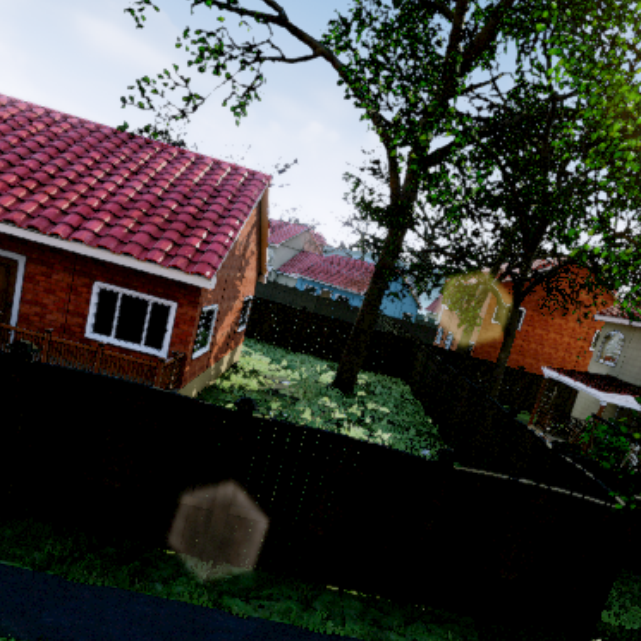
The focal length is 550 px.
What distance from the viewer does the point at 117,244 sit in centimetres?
1371

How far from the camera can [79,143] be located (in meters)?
17.2

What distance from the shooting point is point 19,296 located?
14.2 metres

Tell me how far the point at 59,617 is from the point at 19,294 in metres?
9.80

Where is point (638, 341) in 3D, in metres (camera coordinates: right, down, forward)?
(14.38, 1.00, 23.85)

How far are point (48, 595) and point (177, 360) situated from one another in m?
7.50

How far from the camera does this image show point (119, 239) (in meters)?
13.8

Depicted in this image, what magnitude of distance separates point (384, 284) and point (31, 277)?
13.1 metres

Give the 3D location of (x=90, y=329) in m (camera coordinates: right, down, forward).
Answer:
(-5.64, 0.34, 14.25)

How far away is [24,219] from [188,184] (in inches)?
178

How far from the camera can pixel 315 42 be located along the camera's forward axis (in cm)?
2101

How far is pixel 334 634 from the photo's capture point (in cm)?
700

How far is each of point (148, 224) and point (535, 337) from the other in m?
28.2

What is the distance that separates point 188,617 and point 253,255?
15.8 meters

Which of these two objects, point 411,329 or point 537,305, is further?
point 411,329

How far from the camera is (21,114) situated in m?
18.1

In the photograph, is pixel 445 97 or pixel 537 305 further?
pixel 537 305

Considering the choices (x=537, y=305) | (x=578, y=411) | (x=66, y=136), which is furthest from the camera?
(x=537, y=305)

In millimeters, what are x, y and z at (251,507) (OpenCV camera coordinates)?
(-1013, 2825, 7978)

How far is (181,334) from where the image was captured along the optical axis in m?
14.2

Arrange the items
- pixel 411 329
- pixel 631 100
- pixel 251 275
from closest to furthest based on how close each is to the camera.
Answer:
pixel 631 100
pixel 251 275
pixel 411 329

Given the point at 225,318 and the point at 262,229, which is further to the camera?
the point at 262,229

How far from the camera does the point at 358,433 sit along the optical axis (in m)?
17.2
